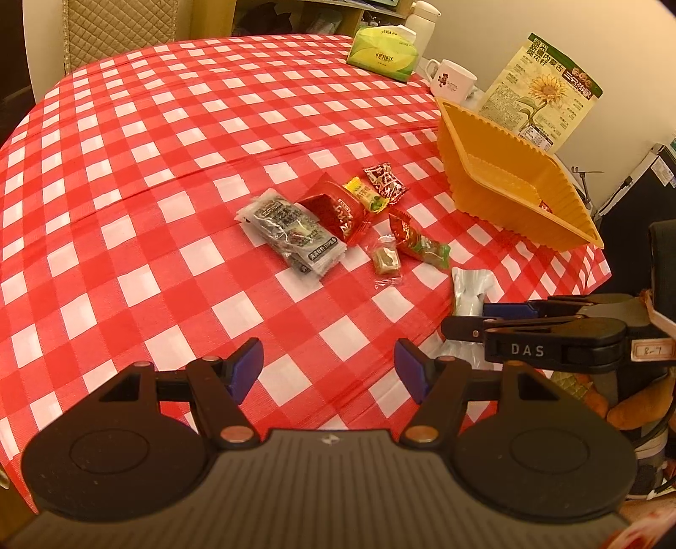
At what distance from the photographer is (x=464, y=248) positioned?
0.329 metres

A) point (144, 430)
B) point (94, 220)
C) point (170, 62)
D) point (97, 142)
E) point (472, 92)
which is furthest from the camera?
point (472, 92)

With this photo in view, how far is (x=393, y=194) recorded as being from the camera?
329mm

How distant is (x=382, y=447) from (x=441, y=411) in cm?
2.0

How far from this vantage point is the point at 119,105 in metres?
0.316

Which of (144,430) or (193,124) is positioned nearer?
(144,430)

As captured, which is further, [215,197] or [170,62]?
[170,62]

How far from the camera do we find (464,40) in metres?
1.049

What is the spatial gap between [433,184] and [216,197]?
10.33 inches

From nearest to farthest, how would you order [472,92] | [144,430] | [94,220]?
[144,430] → [94,220] → [472,92]

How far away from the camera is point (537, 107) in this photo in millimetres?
480

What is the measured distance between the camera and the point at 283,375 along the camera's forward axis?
20.5 cm

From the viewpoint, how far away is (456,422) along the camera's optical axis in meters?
0.065

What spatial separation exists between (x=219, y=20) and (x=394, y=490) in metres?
1.273

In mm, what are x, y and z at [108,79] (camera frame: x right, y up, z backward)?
(-365, 309, -351)

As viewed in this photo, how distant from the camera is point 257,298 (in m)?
0.232

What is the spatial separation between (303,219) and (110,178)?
206mm

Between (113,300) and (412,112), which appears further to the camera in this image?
(412,112)

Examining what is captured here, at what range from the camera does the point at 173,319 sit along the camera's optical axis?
20.3cm

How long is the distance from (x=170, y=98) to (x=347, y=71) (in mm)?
349

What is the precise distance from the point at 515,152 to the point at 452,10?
1137 millimetres

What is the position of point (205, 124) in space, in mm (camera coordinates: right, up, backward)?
(-150, 172, -330)

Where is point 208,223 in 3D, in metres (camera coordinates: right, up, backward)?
(-0.104, 0.038, -0.254)
